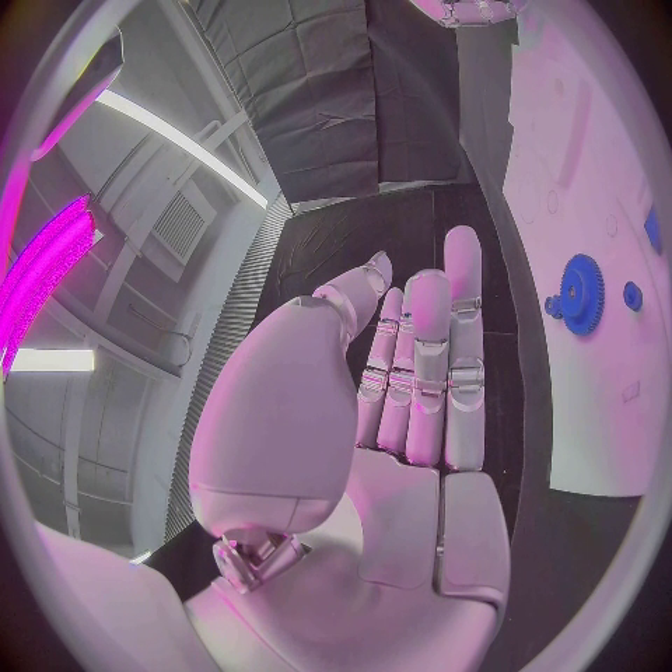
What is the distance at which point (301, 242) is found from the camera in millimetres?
1162

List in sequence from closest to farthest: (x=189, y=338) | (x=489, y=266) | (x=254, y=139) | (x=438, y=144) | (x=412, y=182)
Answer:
(x=489, y=266) → (x=438, y=144) → (x=412, y=182) → (x=189, y=338) → (x=254, y=139)

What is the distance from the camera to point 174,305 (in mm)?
1342

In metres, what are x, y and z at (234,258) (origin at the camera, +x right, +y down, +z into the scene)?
(-0.944, -0.576, 1.507)

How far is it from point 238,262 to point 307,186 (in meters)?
0.772

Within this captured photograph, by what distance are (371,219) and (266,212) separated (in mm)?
1216

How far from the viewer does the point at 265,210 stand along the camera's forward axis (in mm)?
1689

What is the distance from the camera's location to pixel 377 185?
1089 mm

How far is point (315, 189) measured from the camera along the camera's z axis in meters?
1.173

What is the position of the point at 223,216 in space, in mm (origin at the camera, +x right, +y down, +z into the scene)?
(-1361, -1145, 1820)

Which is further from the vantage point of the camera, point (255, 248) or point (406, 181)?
point (255, 248)

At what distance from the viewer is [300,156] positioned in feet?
3.280

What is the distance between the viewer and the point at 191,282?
4.916 feet

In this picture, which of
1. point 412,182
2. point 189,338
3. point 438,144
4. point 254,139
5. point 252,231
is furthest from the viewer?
point 254,139

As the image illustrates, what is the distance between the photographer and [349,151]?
3.131 ft

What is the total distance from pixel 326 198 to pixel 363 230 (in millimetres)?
440

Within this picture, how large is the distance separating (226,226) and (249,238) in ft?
2.060

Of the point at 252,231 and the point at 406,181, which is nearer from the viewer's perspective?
the point at 406,181

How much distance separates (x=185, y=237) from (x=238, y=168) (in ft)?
4.020

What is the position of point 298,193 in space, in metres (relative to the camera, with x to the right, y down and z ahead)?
(-0.293, -0.834, 1.210)

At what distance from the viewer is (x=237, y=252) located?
153.5 cm

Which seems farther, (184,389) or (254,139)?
(254,139)

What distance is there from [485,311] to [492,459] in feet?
1.444
